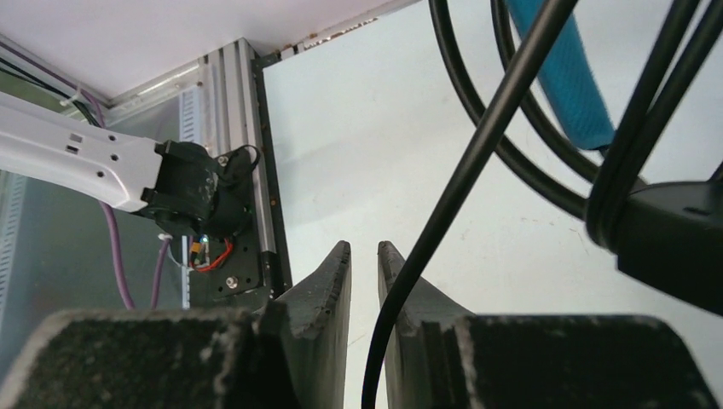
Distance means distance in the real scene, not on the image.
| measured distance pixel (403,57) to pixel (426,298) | 46.1 cm |
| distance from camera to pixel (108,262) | 53.2 cm |
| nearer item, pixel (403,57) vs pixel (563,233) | Pixel (563,233) |
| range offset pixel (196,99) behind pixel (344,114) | 9.4 cm |
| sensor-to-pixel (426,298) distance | 8.7 cm |
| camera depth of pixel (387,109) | 47.1 cm |
